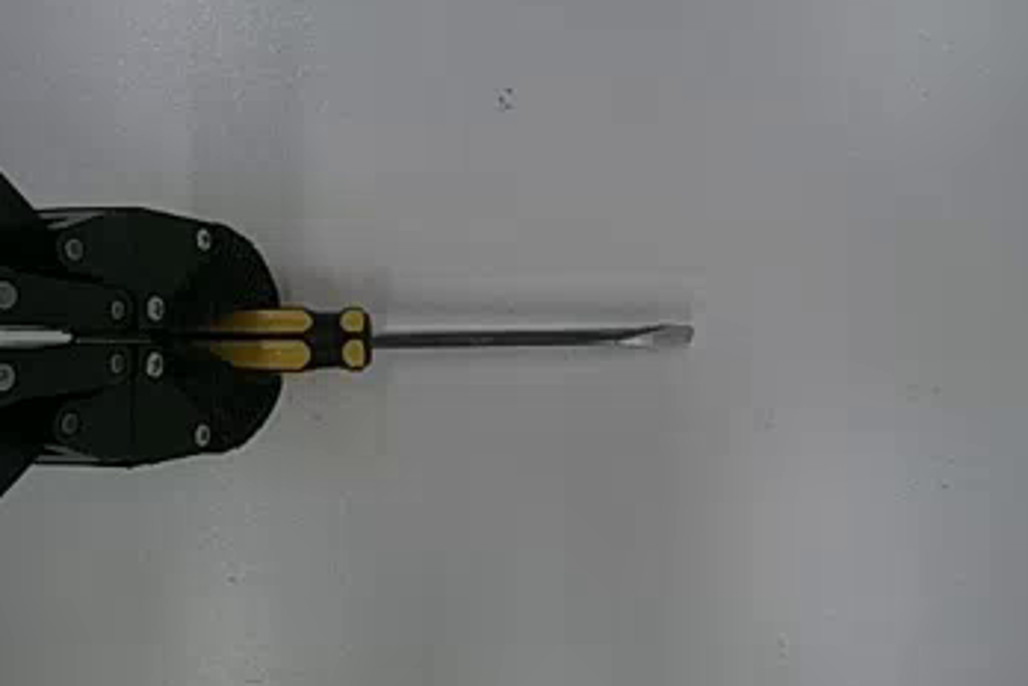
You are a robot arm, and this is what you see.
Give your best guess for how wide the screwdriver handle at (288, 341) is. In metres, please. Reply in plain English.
To grasp the screwdriver handle at (288, 341), the gripper must open about 0.018 m.

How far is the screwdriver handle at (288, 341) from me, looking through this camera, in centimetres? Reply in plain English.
Relative to the camera, the screwdriver handle at (288, 341) sits at a depth of 18.0 cm.

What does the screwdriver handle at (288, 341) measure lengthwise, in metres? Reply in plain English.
Measured end to end, the screwdriver handle at (288, 341) is approximately 0.045 m.

